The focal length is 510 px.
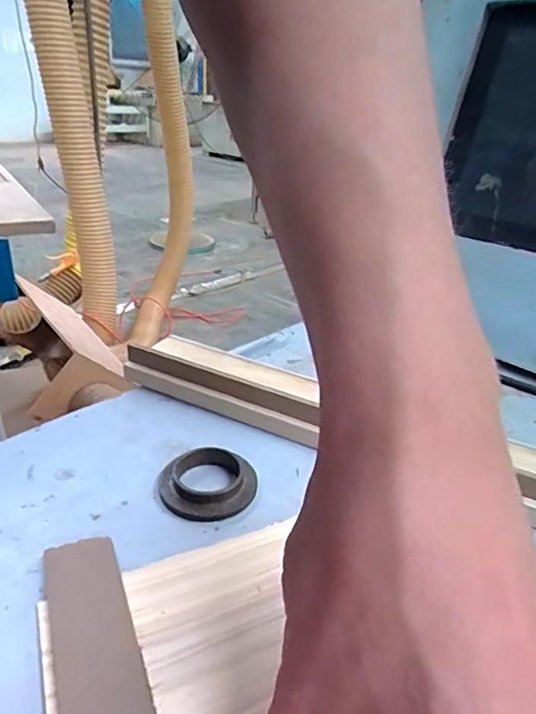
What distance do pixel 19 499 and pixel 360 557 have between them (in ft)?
0.742

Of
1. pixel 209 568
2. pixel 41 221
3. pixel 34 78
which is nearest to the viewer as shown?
pixel 209 568

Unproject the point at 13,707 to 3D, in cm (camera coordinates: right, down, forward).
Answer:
(-9.3, 12.8, 18.4)

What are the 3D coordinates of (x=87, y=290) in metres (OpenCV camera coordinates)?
(-0.728, -0.270, 2.046)

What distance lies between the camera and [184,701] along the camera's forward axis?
181 mm

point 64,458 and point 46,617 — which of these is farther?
point 64,458

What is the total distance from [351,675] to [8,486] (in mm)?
237

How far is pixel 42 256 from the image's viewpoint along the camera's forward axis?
2295 mm

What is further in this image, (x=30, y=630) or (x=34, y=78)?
(x=34, y=78)

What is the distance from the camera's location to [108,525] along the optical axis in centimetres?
26.4

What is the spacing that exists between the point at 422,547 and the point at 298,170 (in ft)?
0.350

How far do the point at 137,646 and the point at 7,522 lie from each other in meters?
0.108

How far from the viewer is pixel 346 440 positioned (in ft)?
0.406

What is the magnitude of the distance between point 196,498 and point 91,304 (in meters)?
1.915

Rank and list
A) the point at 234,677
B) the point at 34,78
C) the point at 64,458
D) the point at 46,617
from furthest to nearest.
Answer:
the point at 34,78
the point at 64,458
the point at 46,617
the point at 234,677

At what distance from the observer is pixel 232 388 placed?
34.5 cm

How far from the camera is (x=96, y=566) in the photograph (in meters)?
0.230

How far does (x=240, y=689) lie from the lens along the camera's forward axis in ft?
0.613

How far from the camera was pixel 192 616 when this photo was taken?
0.214m

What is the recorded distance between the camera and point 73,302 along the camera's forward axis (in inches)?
90.91

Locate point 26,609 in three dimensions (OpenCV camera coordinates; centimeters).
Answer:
(-10.4, 10.8, 21.7)

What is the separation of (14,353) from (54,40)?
1.227 meters
